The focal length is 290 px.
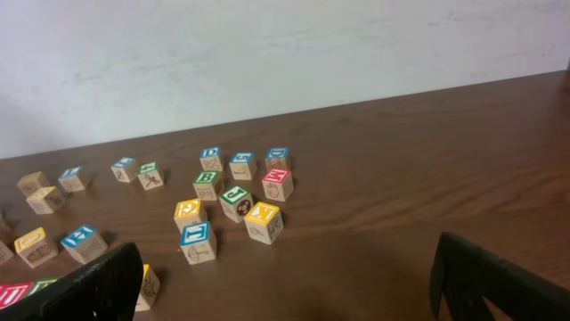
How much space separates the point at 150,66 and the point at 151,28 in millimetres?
72

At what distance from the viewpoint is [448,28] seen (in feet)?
1.78

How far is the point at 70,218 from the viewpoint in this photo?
0.42 metres

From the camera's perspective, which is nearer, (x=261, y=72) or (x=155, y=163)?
(x=155, y=163)

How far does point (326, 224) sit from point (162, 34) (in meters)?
0.46

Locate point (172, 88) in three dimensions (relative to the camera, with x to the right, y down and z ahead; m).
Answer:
(-0.226, -0.145, 0.593)

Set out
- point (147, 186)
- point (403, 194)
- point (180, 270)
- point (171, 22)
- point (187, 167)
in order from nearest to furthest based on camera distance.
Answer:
1. point (180, 270)
2. point (403, 194)
3. point (147, 186)
4. point (187, 167)
5. point (171, 22)

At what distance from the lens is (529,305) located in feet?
0.19

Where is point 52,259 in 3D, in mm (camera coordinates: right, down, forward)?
(-286, 124, 356)

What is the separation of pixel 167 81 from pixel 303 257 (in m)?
0.46

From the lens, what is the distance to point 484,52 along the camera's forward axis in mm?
565

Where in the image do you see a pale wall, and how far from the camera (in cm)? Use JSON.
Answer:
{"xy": [266, 53], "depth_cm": 56.1}

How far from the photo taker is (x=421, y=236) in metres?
0.29

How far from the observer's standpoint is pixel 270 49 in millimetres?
556

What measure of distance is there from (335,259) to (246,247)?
0.324 feet

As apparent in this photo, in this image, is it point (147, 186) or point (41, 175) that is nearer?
point (147, 186)

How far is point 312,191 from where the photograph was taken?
387 millimetres

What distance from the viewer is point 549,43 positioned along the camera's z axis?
1.835 feet
